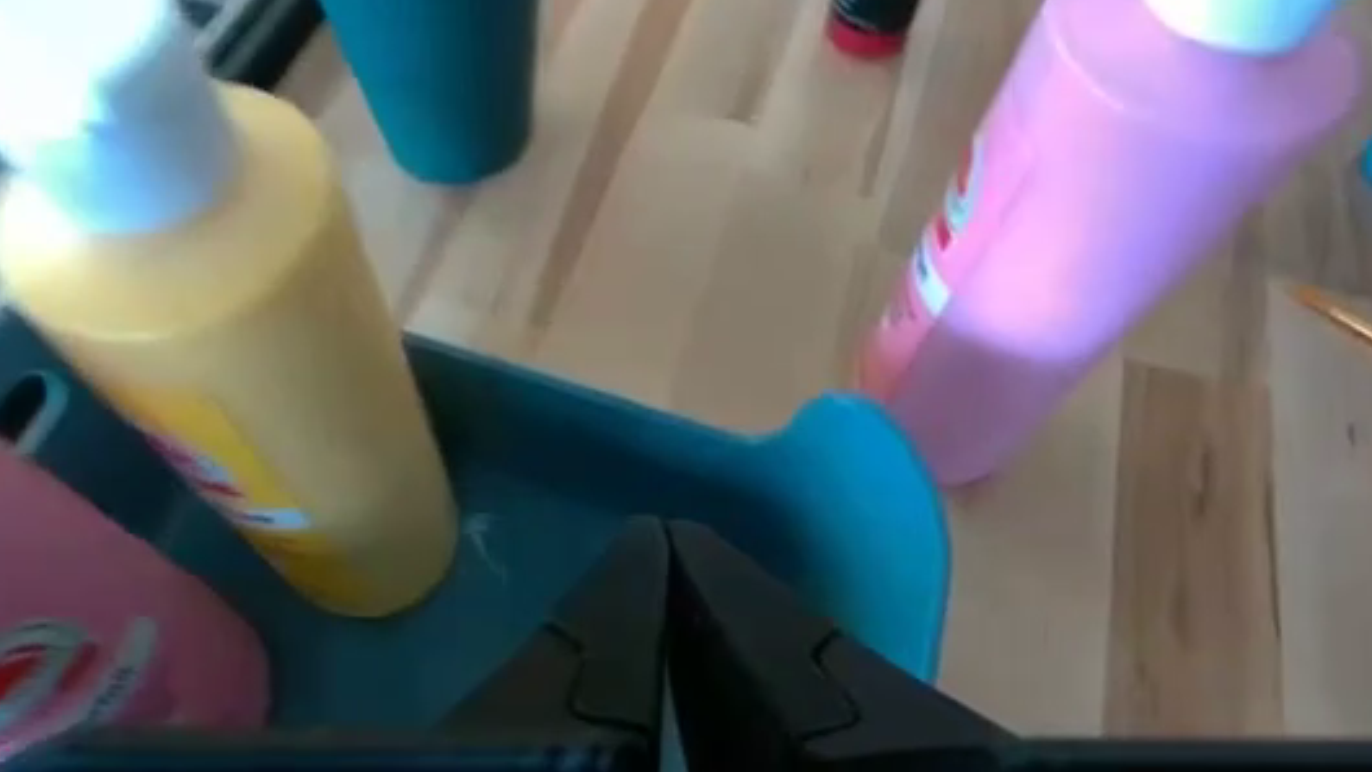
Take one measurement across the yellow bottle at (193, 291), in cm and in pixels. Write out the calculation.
Real size ≈ 4.8 cm
Edge pixels: (99, 387), (330, 153)
Apparent size = √((330 − 99)² + (387 − 153)²) = 329 px
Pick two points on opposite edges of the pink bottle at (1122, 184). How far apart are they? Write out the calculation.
Real size ≈ 4.9 cm
Edge pixels: (1011, 75), (1199, 260)
Apparent size = √((1199 − 1011)² + (260 − 75)²) = 264 px
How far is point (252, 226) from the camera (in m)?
0.11
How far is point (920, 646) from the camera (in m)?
0.15
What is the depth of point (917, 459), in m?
0.16
